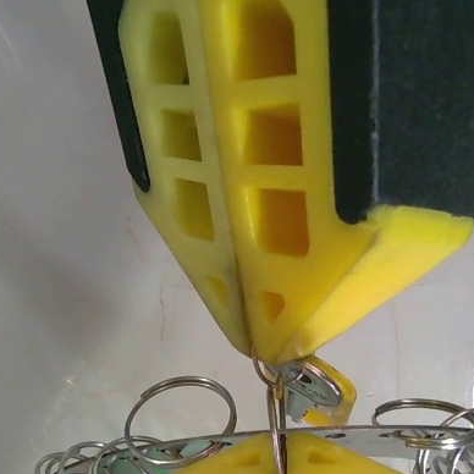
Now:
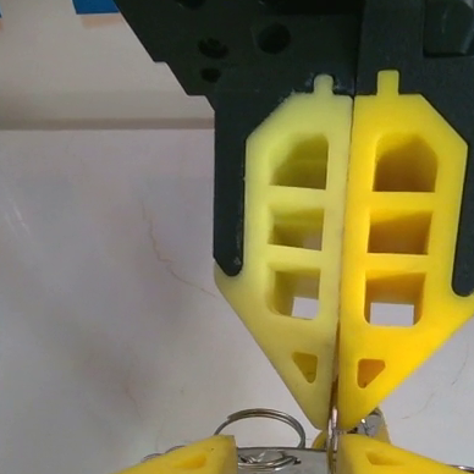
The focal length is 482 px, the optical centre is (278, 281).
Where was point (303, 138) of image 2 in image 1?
moved
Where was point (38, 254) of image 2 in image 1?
[28, 75]
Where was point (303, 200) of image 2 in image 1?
moved
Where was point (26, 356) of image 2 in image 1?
[20, 187]
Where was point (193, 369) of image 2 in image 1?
hidden
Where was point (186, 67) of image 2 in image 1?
moved
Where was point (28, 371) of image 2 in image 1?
[24, 204]
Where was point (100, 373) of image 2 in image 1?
[101, 211]
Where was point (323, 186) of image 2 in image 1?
moved
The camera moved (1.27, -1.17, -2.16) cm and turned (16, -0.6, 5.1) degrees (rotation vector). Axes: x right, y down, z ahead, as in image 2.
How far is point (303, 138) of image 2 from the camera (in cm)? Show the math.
In image 1: it moved, so can't triangulate
Estimated depth ≈ 8.6 cm
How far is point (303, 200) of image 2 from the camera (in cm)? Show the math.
In image 1: it moved, so can't triangulate
Estimated depth ≈ 8.7 cm
